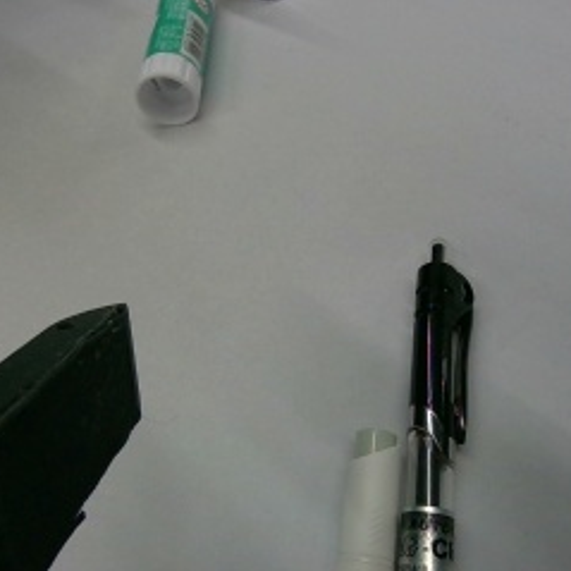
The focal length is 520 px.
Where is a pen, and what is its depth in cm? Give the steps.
Location: (443, 316)
Edges: (412, 406), (464, 410)
Apparent size = √((464 − 412)² + (410 − 406)²) = 52 px
Actual size ≈ 1.3 cm
Depth = focal length × actual size / apparent size = 520 × 1.3 / 52 = 13.0 cm
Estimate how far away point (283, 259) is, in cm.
17.1
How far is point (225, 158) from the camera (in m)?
0.203
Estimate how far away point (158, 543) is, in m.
0.128
